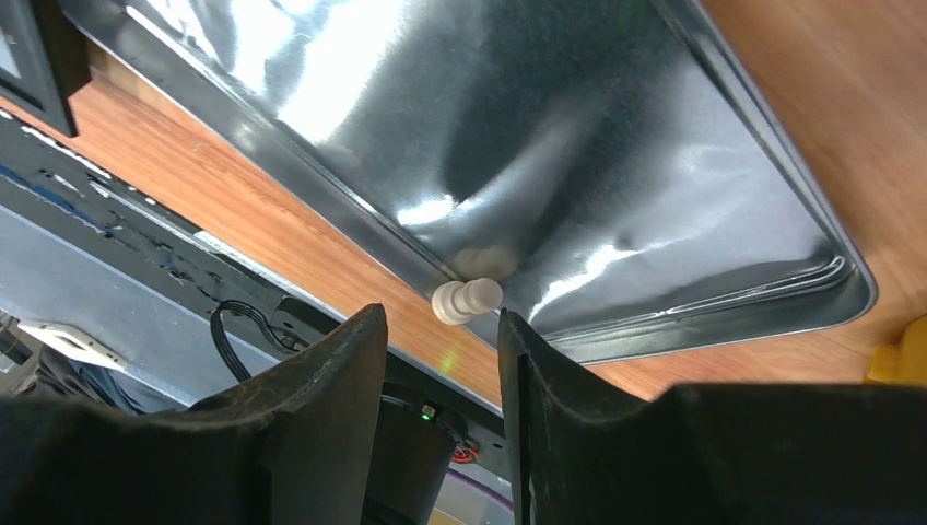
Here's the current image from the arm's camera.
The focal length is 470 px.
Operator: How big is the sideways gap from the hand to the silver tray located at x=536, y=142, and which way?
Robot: Right 2.5 cm.
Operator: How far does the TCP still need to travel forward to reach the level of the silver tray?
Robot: About 1.5 cm.
